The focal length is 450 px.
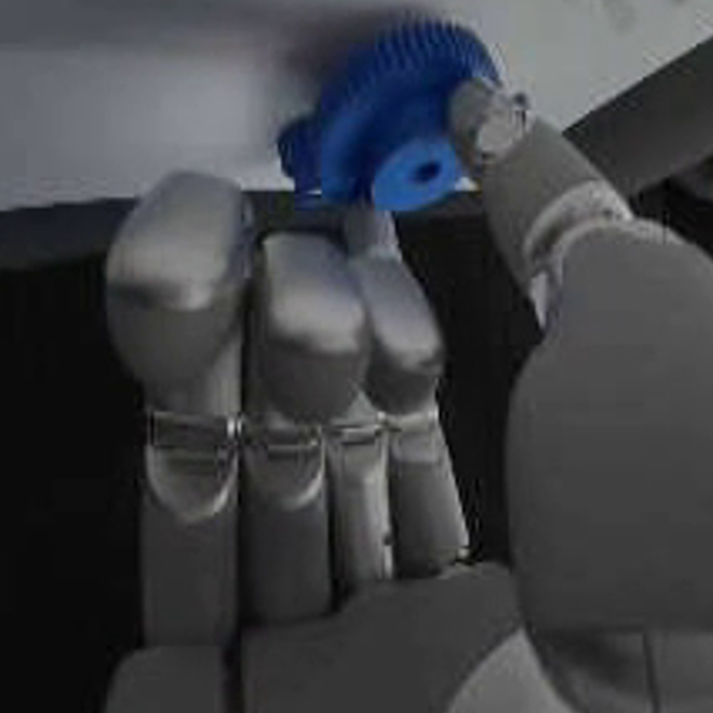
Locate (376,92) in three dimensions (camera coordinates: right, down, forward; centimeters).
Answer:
(0.4, -5.5, 11.0)

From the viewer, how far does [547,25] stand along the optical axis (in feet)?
0.42

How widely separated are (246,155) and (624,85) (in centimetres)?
18.5

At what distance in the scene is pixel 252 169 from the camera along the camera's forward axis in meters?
0.17

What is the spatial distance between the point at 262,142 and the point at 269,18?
5.4cm

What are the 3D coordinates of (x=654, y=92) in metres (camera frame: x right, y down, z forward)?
(0.177, -0.131, 0.214)

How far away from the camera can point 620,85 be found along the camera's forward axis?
184 millimetres

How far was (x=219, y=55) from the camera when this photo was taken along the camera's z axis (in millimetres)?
106

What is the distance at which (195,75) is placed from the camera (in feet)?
0.36

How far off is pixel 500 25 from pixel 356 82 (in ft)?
0.18

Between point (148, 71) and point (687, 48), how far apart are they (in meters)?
0.23

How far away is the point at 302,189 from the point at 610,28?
12.8cm

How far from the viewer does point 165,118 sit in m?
0.12

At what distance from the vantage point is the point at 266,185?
0.18m

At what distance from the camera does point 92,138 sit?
0.12 m

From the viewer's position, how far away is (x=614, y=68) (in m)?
0.17

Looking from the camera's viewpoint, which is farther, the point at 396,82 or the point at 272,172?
the point at 272,172

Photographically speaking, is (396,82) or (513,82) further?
(513,82)

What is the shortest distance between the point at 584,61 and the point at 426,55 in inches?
3.94

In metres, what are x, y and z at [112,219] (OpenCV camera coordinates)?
(-0.101, -0.042, 0.172)

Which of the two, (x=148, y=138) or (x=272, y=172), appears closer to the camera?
(x=148, y=138)
